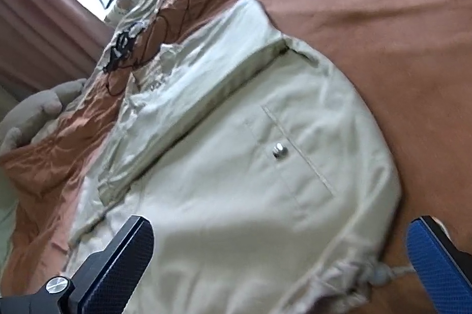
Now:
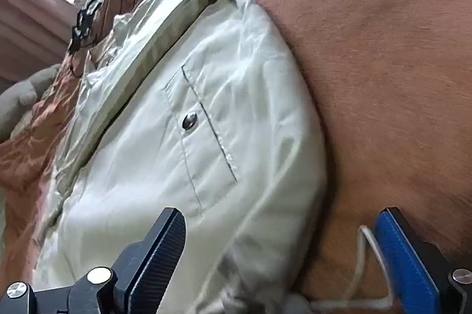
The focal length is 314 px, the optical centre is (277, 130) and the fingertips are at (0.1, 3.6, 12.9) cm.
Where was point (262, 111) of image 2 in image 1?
[353, 149]
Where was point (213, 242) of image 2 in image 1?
[320, 236]
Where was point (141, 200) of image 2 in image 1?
[245, 209]
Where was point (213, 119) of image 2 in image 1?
[303, 152]
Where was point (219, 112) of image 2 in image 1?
[309, 147]
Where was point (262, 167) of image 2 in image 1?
[355, 186]
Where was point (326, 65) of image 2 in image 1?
[393, 122]
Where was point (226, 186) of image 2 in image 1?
[324, 199]
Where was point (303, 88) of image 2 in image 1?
[382, 136]
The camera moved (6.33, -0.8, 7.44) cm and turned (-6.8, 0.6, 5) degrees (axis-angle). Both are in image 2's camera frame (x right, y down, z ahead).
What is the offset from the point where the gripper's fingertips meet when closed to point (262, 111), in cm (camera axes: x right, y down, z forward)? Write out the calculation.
Same point in image 1: (353, 149)
Lens distortion: small
With the camera's turn undone = (353, 149) rotated by (6.8, -0.6, -5) degrees = (349, 105)
Shift in x = 349 - 262 = 87 px
Pixels from centre = 349 - 277 = 72 px
Depth = (focal length * move right - pixels from centre * move ahead) / shift = (314 * 6.33 - 72 * 7.44) / 87 = (1987.62 - 535.68) / 87 = 1451.94 / 87 = 16.7 cm
Right of the camera = (x - centre x) * depth / focal length = (262 - 277) * 16.7 / 314 = -0.8 cm
Down from the camera = (y - centre y) * depth / focal length = (111 - 130) * 16.7 / 314 = -1.0 cm
From the fingertips = (right, down, depth) - fingertips = (-0.8, -1.0, 16.7) - (0.1, 3.6, 12.9) = (-0.9, -4.6, 3.8) cm
Between the fingers? no
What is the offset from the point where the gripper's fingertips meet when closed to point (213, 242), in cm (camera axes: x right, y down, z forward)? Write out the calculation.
Same point in image 1: (320, 236)
Lens distortion: small
With the camera's turn undone = (320, 236) rotated by (6.8, -0.6, -5) degrees = (323, 192)
Shift in x = 323 - 213 = 110 px
Pixels from centre = 323 - 277 = 46 px
Depth = (focal length * move right - pixels from centre * move ahead) / shift = (314 * 6.33 - 46 * 7.44) / 110 = (1987.62 - 342.24) / 110 = 1645.38 / 110 = 15.0 cm
Right of the camera: about -3.2 cm
Down from the camera: about 5.7 cm
From the fingertips = (right, down, depth) - fingertips = (-3.2, 5.7, 15.0) - (0.1, 3.6, 12.9) = (-3.3, 2.1, 2.1) cm
Between the fingers? no
